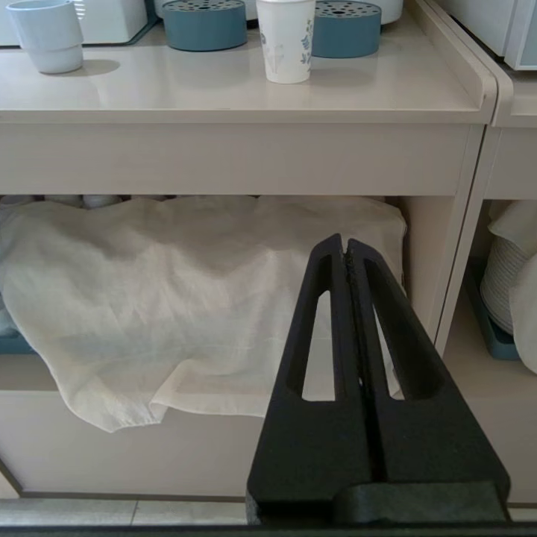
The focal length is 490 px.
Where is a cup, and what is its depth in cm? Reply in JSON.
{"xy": [45, 21], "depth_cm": 56.4}
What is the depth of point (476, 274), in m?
1.008
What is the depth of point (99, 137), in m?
0.528
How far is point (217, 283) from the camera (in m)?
0.777
